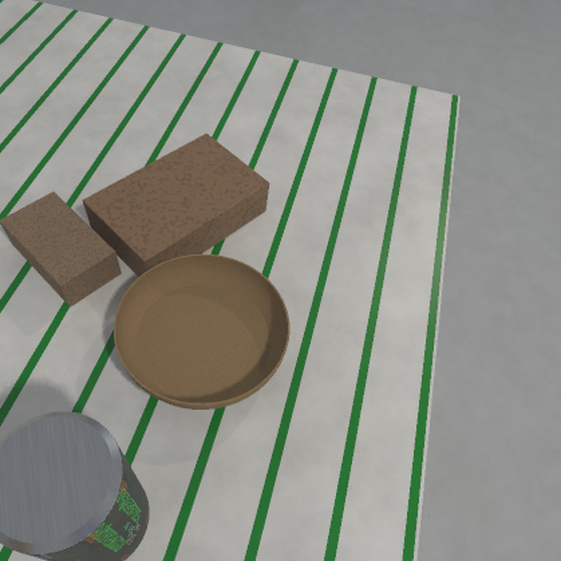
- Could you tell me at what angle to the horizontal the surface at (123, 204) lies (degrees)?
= 0
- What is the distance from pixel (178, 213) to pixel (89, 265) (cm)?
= 9.0
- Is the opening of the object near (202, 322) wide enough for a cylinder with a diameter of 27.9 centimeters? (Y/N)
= N
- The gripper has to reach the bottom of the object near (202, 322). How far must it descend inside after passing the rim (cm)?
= 2.6
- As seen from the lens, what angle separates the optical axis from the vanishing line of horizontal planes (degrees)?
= 53
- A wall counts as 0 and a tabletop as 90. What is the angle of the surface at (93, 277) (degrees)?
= 0
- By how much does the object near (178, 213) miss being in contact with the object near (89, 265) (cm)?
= 0.9
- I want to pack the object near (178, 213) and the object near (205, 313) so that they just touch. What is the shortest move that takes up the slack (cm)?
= 0.5
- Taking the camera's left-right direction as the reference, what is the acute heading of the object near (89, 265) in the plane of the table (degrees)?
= 43
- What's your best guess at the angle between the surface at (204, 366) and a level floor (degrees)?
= 0
